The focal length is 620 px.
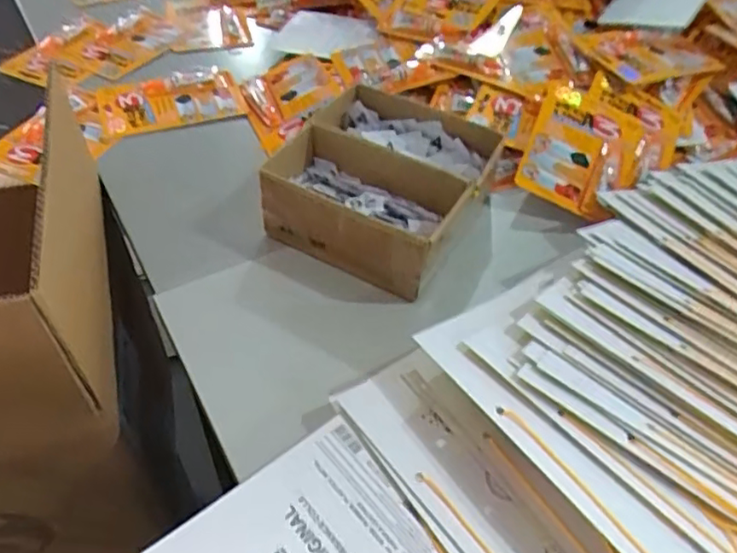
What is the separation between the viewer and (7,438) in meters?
0.476

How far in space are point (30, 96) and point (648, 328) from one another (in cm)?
189.4

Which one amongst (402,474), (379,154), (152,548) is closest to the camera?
(152,548)

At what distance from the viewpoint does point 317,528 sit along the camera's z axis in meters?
0.371

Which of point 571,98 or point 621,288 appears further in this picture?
point 571,98

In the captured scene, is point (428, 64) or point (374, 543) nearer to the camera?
point (374, 543)

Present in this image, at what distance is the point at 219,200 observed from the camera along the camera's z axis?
0.605 m

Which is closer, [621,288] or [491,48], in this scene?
[621,288]

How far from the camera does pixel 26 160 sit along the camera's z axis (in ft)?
2.089

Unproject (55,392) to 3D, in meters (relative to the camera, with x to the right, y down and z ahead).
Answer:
(-0.228, 0.084, 0.449)

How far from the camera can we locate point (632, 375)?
1.315 feet

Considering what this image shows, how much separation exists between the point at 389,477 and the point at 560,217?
1.016 feet

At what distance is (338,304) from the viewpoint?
52.1 cm

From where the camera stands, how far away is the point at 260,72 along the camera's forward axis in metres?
0.711

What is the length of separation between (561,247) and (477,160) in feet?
0.356

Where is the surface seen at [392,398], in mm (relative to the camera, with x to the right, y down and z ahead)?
(17, 85, 427)

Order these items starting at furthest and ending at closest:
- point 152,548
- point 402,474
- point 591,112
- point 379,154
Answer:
point 591,112, point 379,154, point 402,474, point 152,548

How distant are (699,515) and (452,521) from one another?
0.138 meters

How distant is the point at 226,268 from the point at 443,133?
0.233 metres

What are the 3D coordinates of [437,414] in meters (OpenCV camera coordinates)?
(0.047, 0.093, 0.418)

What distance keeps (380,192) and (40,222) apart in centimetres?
26.9

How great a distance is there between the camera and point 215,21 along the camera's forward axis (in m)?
0.785

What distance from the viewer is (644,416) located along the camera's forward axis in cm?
38.2
